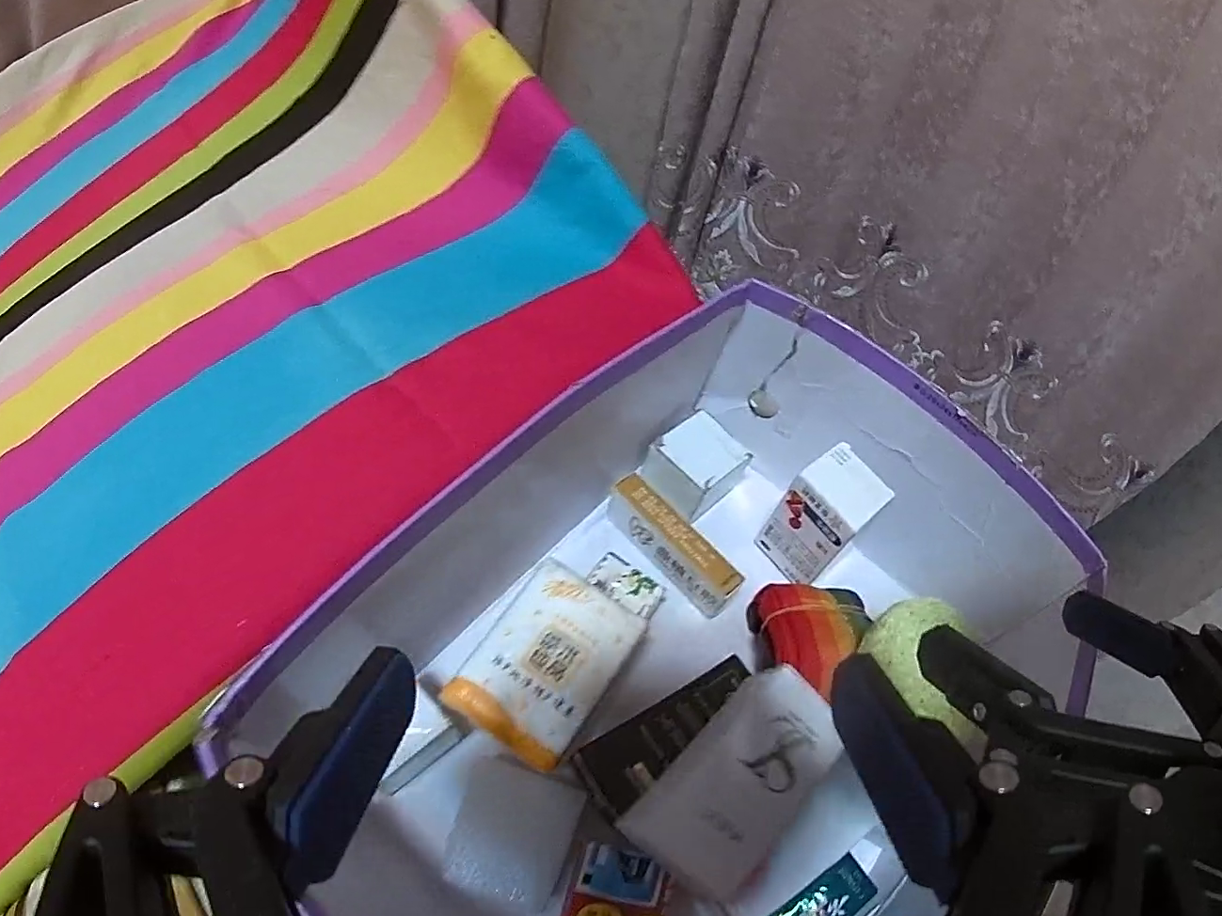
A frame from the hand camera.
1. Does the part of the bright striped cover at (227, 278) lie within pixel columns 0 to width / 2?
yes
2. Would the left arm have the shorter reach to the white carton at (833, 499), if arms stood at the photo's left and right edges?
no
